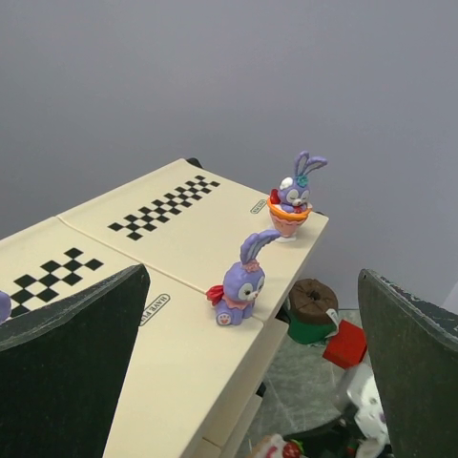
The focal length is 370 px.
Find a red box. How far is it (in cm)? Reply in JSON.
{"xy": [346, 348], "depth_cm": 87.3}
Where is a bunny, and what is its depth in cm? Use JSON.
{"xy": [291, 195], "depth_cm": 40.3}
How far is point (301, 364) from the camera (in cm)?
84.4
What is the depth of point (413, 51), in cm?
69.8
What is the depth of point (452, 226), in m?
0.934
